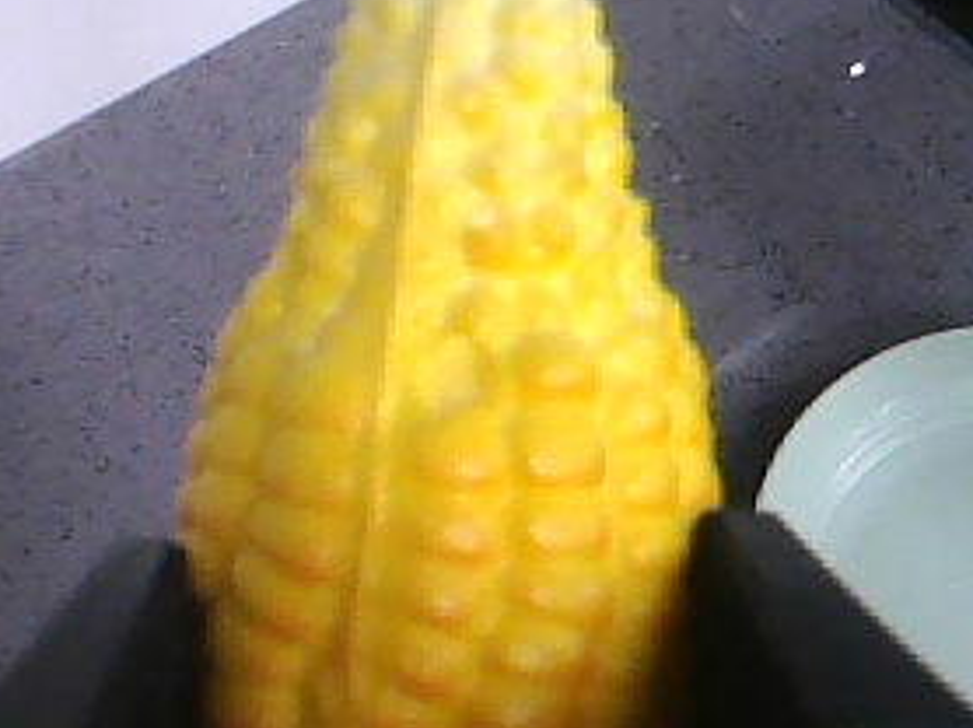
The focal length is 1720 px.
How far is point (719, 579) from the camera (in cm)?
10.8
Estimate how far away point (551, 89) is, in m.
0.11
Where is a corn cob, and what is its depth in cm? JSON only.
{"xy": [453, 435], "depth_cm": 10.2}
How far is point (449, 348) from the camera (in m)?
0.10
